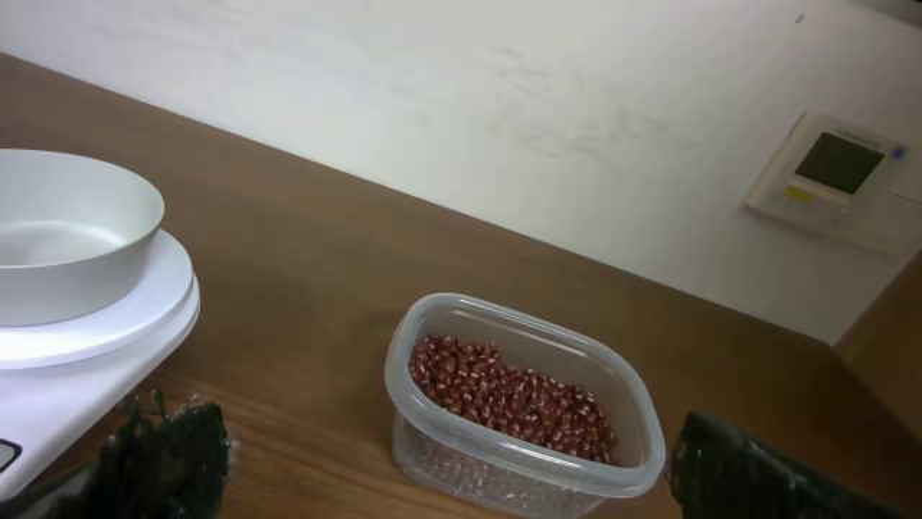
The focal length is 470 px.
1. Distance-wise, which is closer to the fingertips: the white scale at pixel 75,362 or the container at pixel 533,482?
1: the white scale
2: the container
2
